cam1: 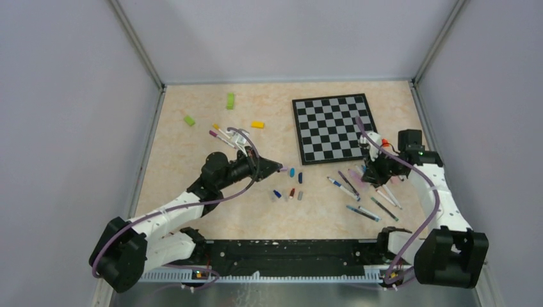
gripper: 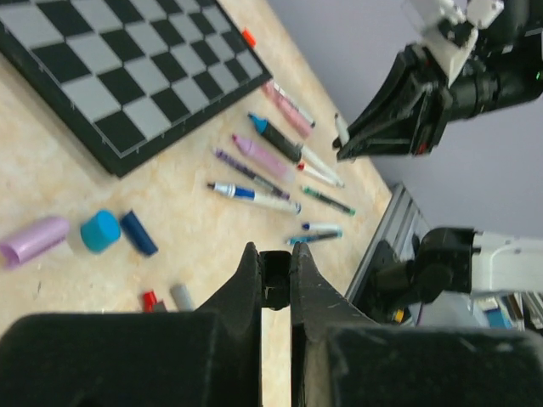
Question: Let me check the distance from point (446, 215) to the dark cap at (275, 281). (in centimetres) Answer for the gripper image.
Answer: 74.3 centimeters

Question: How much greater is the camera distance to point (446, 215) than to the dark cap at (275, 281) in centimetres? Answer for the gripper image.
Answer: 64.2 centimeters

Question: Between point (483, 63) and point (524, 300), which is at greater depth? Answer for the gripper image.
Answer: point (524, 300)

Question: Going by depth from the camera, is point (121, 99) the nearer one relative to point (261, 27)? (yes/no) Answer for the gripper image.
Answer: yes

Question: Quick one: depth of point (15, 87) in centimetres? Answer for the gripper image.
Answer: 29.3 centimeters

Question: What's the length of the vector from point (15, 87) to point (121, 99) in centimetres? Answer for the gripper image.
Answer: 7.8 centimeters

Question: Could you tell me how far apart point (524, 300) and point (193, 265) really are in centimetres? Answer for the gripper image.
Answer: 114.4 centimeters

